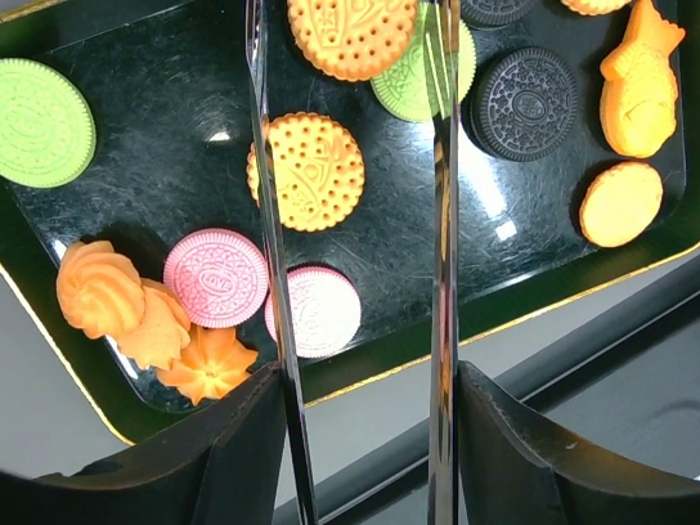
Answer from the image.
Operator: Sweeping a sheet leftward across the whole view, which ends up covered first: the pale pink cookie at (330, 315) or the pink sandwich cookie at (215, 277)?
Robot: The pale pink cookie
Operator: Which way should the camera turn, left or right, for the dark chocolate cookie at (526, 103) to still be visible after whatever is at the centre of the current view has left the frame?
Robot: Right
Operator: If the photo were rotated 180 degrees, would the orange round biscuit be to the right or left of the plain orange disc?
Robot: Right
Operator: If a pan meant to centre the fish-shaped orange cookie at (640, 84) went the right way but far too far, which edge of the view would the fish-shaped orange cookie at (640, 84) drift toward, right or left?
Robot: Left
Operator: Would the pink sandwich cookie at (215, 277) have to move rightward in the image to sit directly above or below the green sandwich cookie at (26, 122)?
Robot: No
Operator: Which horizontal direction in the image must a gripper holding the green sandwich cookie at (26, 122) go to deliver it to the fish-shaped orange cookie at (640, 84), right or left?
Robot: Right
